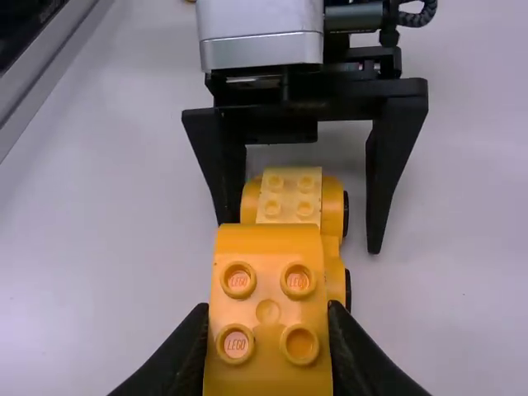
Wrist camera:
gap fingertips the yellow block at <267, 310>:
1 cm
